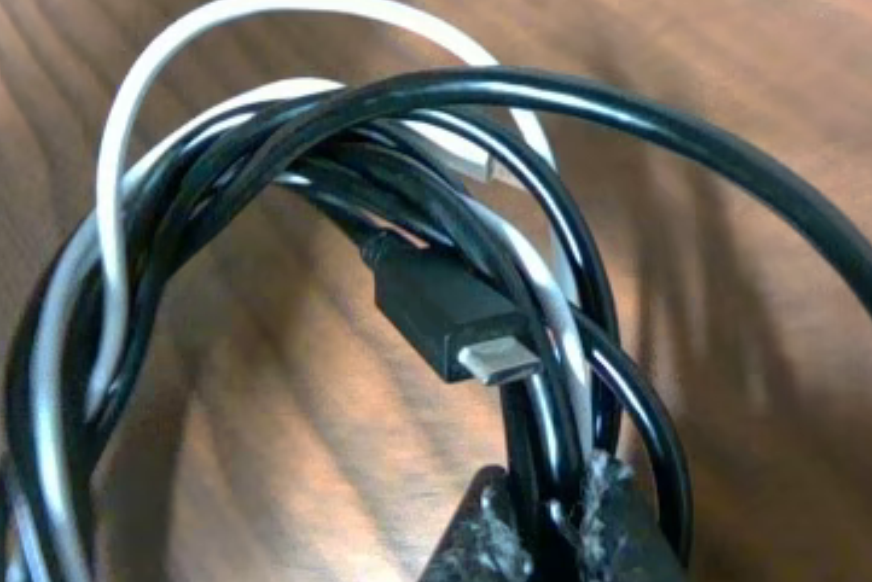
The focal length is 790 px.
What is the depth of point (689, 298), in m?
0.124
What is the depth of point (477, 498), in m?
0.084
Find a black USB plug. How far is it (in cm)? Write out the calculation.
Position in the image: (457, 319)
Edge pixels: (413, 343), (478, 278)
Size in pixels = √((478 - 413)² + (343 - 278)²) = 92 px
Physical size ≈ 1.1 cm
Depth = focal length · physical size / size in pixels = 790 · 1.1 / 92 = 9.4 cm
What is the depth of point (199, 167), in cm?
10.8
